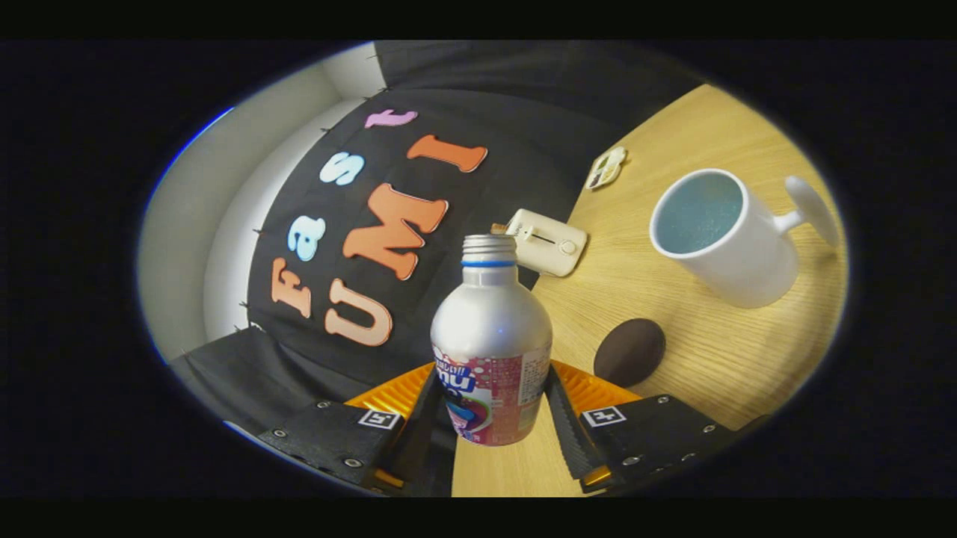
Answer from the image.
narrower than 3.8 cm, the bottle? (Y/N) N
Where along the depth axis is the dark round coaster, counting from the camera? Approx. 21.1 cm
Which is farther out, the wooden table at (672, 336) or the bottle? The wooden table
